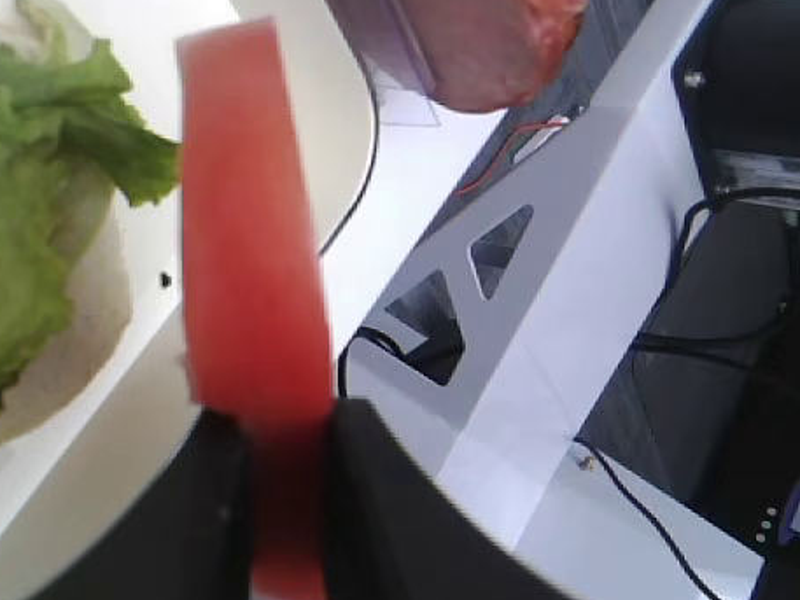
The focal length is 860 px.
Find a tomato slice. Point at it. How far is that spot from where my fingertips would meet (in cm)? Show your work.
Where the fingertips would meet: pixel (291, 458), depth: about 12.1 cm
Tomato slice: pixel (259, 347), depth: about 10.3 cm
Ahead = object depth - fingertip depth = 10.3 - 12.1 = -1.8 cm
Right of the fingertips: about -0.4 cm
Down from the fingertips: about -1.8 cm
Total distance = sqrt(ahead^2 + right^2 + down^2) = sqrt((-1.8)^2 + (-0.4)^2 + (-1.8)^2) = 2.6 cm
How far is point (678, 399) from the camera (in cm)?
266.9
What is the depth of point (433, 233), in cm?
45.5
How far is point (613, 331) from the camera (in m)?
0.464
